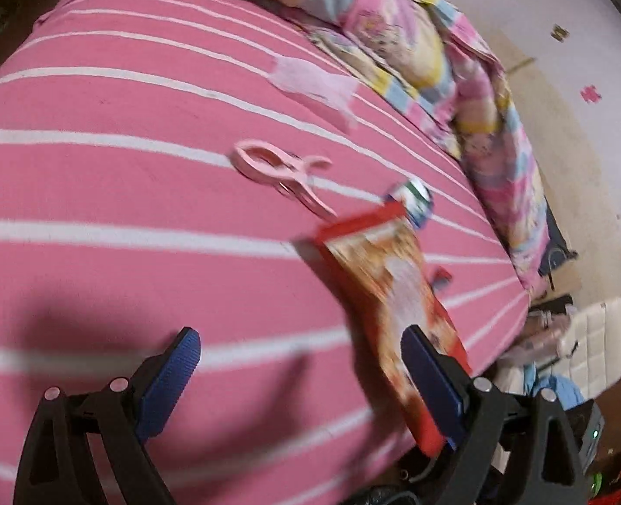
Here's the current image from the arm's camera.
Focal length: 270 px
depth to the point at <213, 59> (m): 0.198
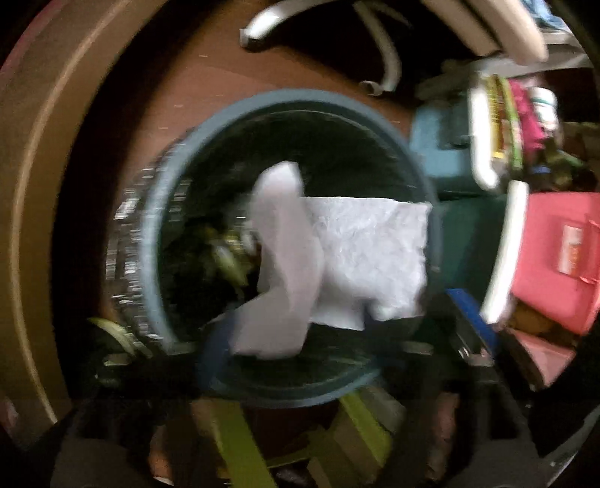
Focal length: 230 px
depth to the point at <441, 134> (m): 0.448
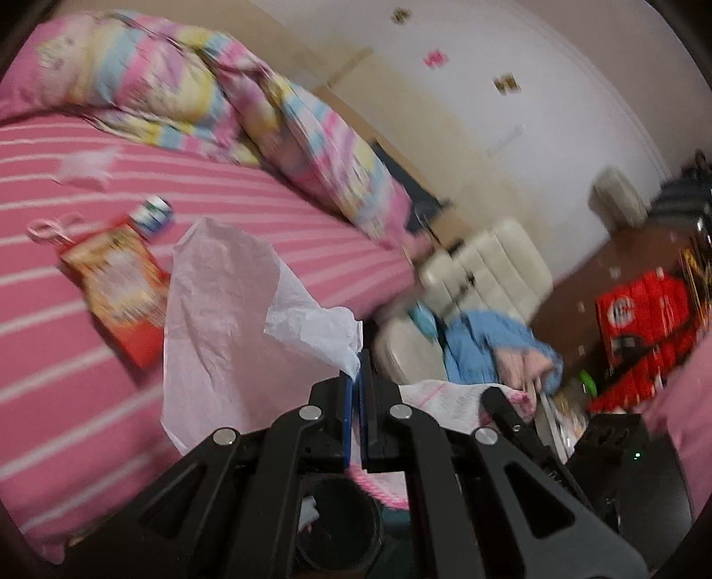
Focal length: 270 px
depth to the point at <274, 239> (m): 0.598
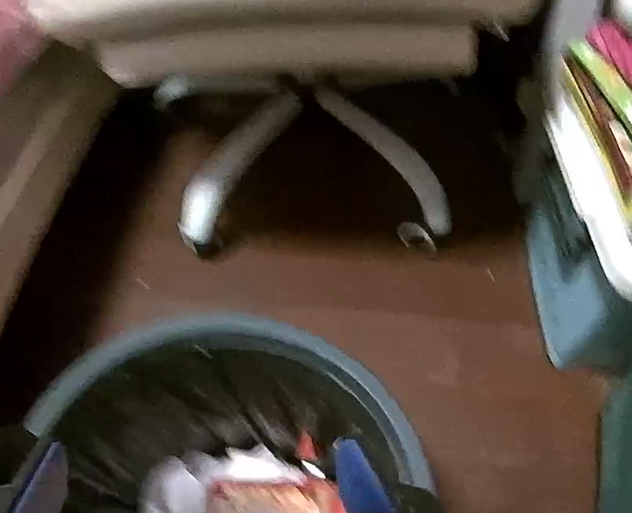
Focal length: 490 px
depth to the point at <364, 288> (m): 0.676
